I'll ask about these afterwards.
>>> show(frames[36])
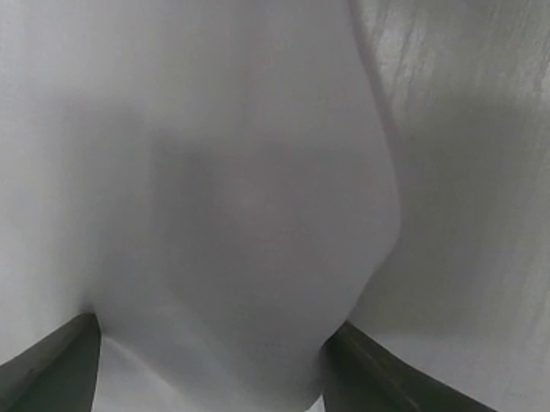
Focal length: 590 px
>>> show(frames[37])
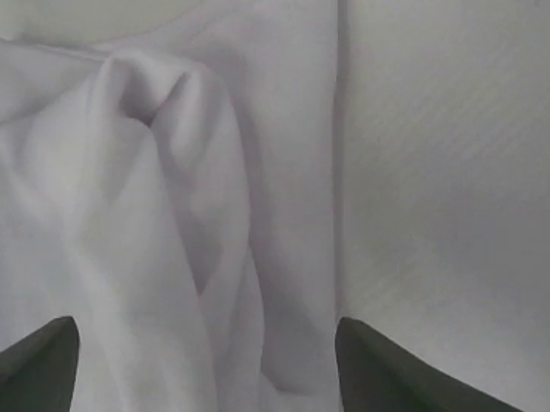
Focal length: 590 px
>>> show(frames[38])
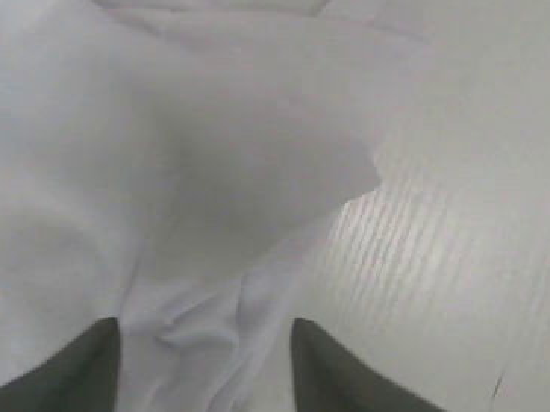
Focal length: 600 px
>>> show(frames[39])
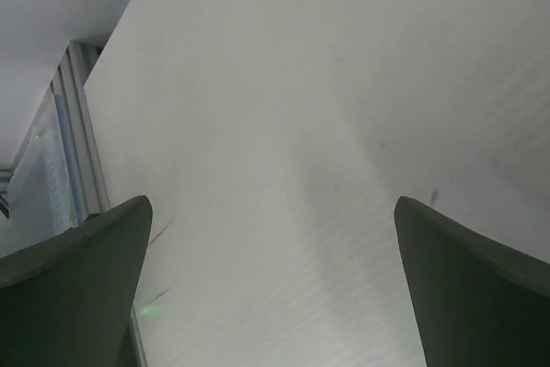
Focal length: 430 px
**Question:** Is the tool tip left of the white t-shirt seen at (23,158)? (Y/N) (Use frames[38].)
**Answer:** N

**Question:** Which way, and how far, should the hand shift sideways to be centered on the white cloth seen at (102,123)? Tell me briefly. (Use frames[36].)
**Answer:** Should be 1.0 inches to the left.

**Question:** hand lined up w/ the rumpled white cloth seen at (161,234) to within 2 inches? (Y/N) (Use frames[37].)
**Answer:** Y

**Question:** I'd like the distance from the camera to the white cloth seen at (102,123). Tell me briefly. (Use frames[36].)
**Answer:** 5.7 inches.

